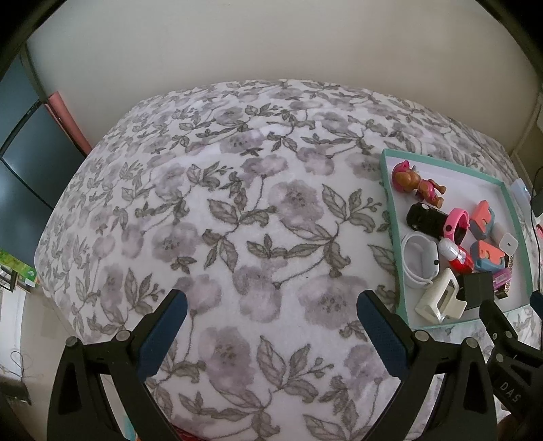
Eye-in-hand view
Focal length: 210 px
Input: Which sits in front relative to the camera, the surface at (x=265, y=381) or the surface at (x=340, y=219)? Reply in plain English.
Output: The surface at (x=265, y=381) is in front.
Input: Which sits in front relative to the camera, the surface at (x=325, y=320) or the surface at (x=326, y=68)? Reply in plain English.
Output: The surface at (x=325, y=320) is in front.
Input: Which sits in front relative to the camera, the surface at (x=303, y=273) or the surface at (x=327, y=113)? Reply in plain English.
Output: The surface at (x=303, y=273) is in front.
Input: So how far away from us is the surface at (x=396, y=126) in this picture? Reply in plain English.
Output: It's 304 mm away.
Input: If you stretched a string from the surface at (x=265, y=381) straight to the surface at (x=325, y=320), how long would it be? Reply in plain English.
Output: It's about 85 mm.
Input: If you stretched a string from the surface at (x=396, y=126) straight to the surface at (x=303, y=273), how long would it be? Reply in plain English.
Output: Looks like 332 mm.
